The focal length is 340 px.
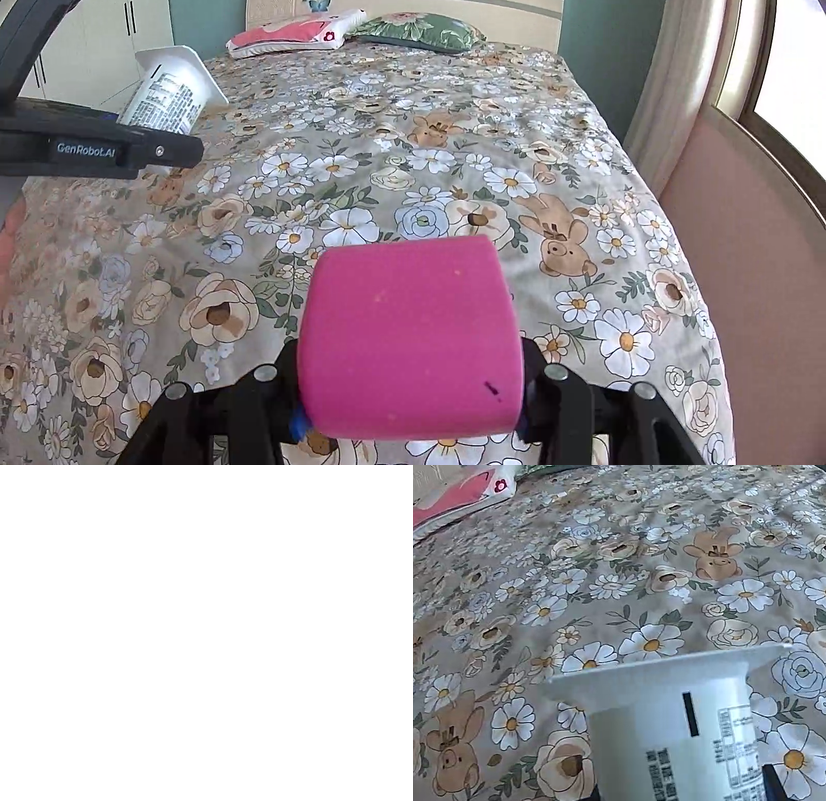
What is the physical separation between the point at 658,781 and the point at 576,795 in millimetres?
277

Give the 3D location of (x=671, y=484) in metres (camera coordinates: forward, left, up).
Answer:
(0.867, -0.122, 0.410)

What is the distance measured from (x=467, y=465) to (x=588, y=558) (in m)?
1.194

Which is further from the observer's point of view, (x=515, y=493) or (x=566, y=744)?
(x=515, y=493)

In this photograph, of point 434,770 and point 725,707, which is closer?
point 725,707

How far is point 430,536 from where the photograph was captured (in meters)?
1.191

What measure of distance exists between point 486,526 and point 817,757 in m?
1.071

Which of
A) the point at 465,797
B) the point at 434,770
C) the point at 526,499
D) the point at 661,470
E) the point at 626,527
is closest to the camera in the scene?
the point at 465,797

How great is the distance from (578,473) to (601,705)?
122.1cm

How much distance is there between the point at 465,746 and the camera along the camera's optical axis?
0.395 metres

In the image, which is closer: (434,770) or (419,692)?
(434,770)

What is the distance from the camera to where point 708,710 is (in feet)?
0.242

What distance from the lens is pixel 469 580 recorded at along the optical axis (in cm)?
75.2

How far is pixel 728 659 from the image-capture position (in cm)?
8.0

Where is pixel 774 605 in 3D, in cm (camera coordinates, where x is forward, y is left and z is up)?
(43.6, -21.1, 4.2)

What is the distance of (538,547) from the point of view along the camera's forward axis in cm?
75.5

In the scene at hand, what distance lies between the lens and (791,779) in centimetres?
26.4

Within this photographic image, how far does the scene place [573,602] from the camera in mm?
555

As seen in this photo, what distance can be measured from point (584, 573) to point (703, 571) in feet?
0.709

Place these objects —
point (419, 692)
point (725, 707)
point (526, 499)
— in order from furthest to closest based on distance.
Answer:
1. point (526, 499)
2. point (419, 692)
3. point (725, 707)

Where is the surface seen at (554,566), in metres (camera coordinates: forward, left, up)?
(0.668, 0.133, 0.135)

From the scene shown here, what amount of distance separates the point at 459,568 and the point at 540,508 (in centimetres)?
30.3

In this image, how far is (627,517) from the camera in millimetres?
759
